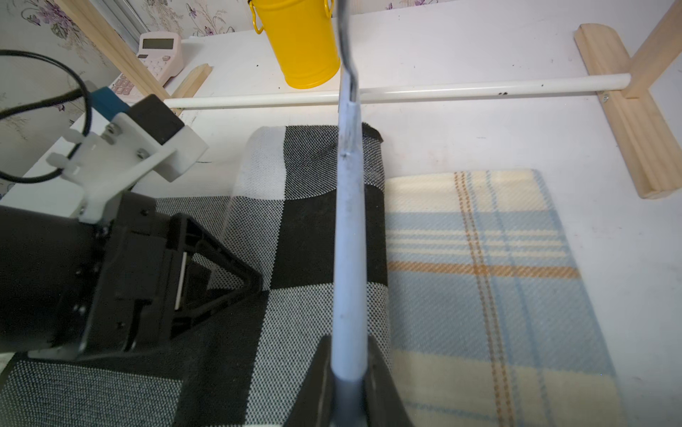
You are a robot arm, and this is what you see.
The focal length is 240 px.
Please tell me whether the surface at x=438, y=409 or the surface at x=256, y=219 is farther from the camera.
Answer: The surface at x=256, y=219, it's more distant.
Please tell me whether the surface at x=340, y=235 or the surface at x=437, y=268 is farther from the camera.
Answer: The surface at x=437, y=268, it's more distant.
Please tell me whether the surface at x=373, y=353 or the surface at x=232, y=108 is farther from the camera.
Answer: The surface at x=232, y=108, it's more distant.
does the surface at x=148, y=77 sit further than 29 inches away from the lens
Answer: no
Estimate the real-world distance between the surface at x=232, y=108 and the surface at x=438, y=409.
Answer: I'd say 16.6 inches.
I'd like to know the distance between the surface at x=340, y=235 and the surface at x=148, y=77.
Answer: Approximately 17.3 inches.
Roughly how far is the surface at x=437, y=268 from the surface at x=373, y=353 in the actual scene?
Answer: 5.0 inches
